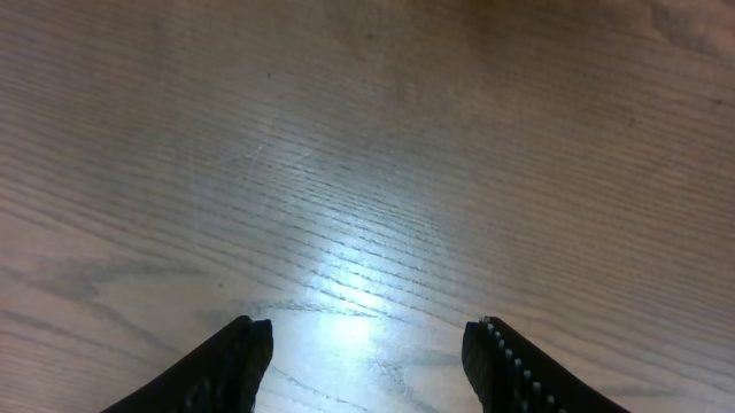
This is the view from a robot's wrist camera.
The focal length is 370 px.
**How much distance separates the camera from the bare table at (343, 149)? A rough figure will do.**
19cm

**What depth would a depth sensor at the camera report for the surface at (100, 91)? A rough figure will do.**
18cm

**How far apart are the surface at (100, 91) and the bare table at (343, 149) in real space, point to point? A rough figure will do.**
12cm

